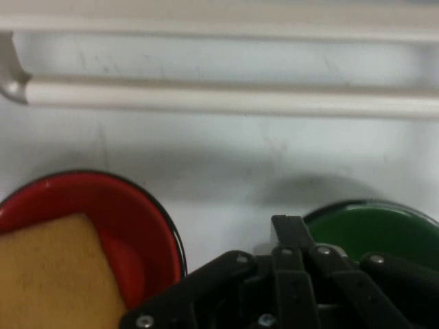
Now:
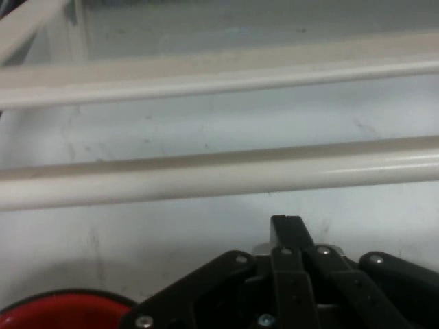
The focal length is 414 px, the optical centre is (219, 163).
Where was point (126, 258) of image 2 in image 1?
[126, 153]
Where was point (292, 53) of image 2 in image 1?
[267, 16]
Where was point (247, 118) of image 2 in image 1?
[235, 48]
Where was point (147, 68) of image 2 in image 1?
[160, 13]
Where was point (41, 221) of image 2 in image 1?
[58, 115]
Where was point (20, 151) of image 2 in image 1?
[39, 54]
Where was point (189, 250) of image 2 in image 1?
[177, 152]
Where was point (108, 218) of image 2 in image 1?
[113, 120]
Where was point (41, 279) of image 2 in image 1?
[58, 162]
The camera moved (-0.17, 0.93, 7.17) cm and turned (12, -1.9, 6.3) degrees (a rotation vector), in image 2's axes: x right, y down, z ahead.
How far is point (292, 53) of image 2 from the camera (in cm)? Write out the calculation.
Same point in image 1: (267, 16)
Lens distortion: small
Corrected for the turn = (267, 16) rotated by (-12, 1.9, -6.3) degrees = (267, 103)
Shift in y = 103 − 53 = 50 px
Pixels from centre = 103 − 163 = -60 px
Depth = (focal length × move down − pixels from centre × move ahead) / shift = (414 × 0.93 − (-60) × 7.17) / 50 = (385.02 − (-430.2)) / 50 = 815.22 / 50 = 16.3 cm
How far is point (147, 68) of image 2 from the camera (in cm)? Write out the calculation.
Same point in image 1: (160, 13)
Lens distortion: small
Corrected for the turn = (160, 13) rotated by (-12, 1.9, -6.3) degrees = (166, 112)
Shift in y = 112 − 68 = 44 px
Pixels from centre = 112 − 163 = -51 px
Depth = (focal length × move down − pixels from centre × move ahead) / shift = (414 × 0.93 − (-51) × 7.17) / 44 = (385.02 − (-365.67)) / 44 = 750.69 / 44 = 17.1 cm
